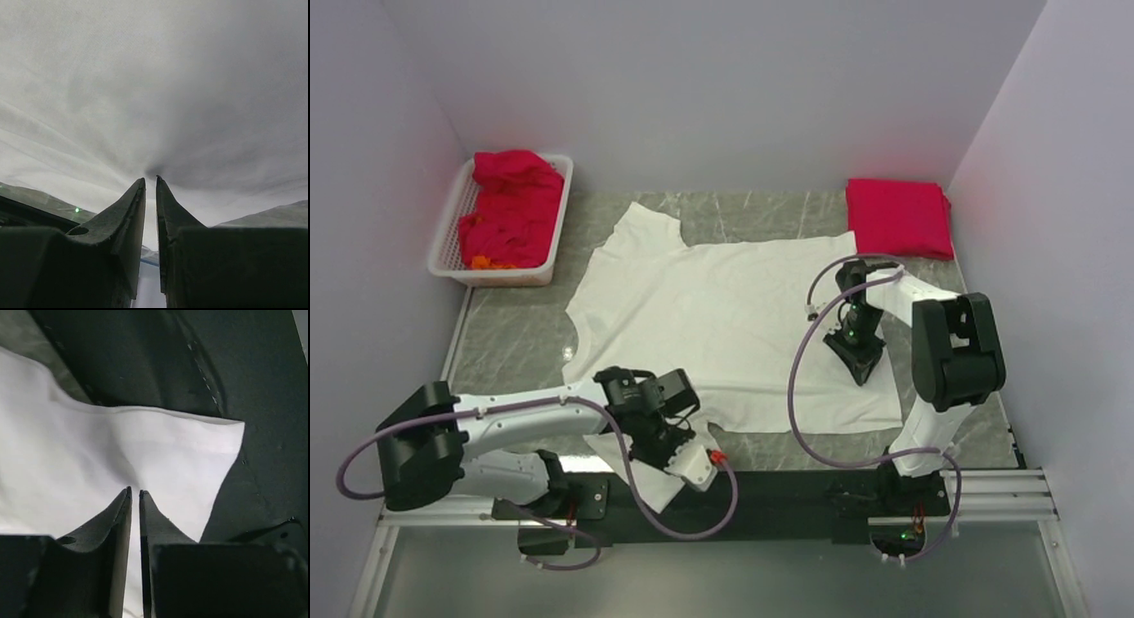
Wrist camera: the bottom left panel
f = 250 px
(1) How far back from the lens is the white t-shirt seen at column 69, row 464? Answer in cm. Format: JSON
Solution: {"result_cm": 15.5}
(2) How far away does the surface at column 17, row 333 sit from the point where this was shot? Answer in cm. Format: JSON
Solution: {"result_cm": 13.0}
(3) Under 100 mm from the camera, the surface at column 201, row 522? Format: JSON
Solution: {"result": false}
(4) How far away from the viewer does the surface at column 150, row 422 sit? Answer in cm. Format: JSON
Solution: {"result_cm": 15.1}
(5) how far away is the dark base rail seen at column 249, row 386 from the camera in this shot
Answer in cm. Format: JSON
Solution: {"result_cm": 15.2}
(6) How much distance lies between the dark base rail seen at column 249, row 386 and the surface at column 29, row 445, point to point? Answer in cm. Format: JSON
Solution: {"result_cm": 13.5}
